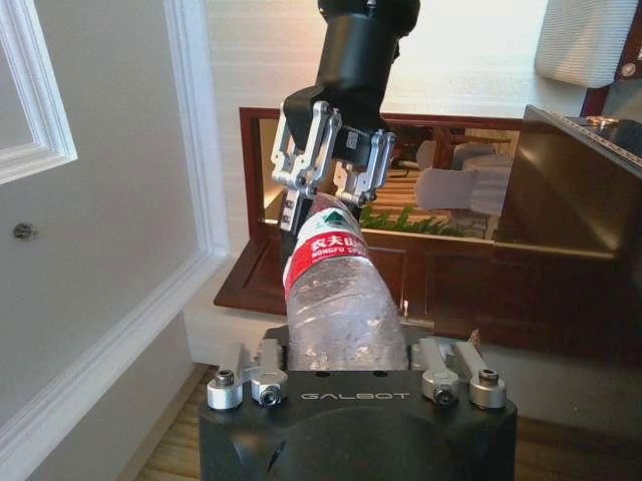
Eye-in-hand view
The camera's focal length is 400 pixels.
what depth is the point at (480, 120) at
Roughly is fine.
That's 1.9 m.

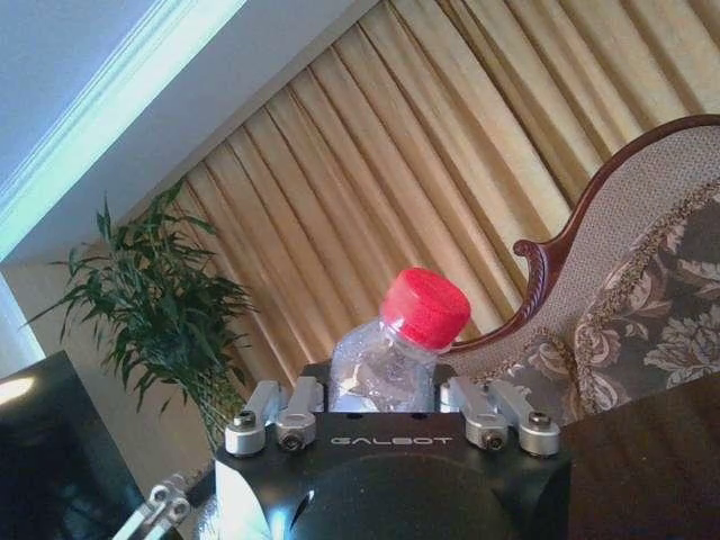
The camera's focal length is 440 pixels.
what depth is the point at (404, 173) at
Roughly is fine.
That's 2.3 m.

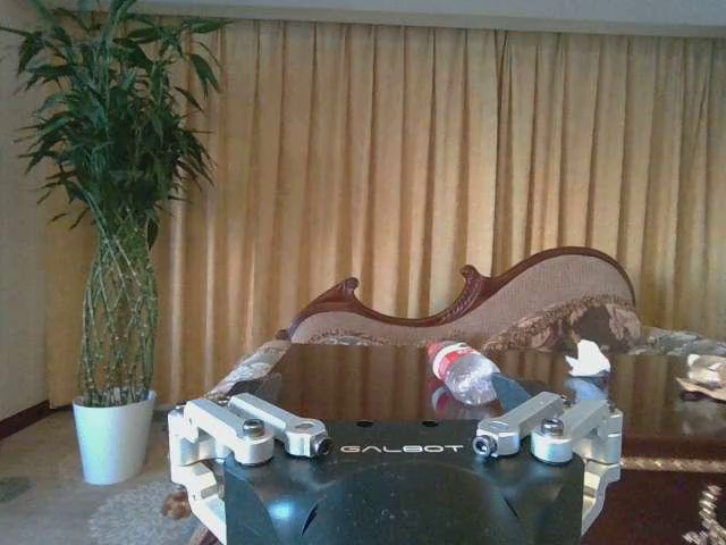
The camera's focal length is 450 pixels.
what depth is the point at (582, 327) at
Roughly is fine.
That's 1.9 m.

